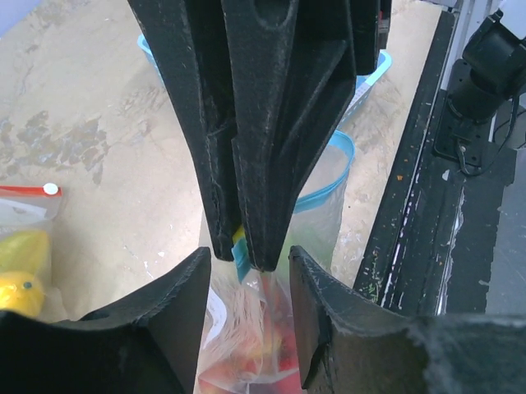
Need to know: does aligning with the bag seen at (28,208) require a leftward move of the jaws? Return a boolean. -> True
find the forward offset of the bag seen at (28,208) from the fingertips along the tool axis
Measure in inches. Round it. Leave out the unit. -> 6
